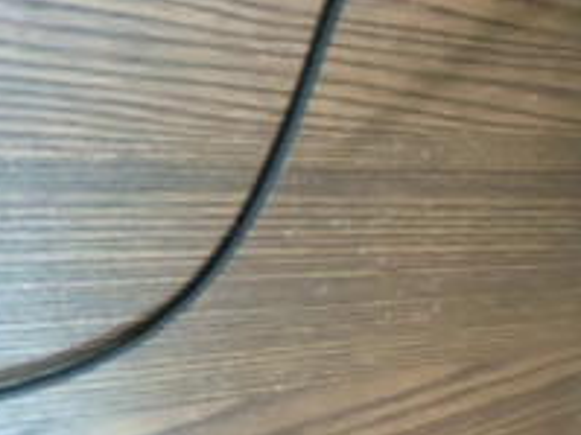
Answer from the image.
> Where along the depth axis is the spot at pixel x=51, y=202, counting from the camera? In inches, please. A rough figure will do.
12 inches
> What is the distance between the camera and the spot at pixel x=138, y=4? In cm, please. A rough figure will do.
28 centimeters
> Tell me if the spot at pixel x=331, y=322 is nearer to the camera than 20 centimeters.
No
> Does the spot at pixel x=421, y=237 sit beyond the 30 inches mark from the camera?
No
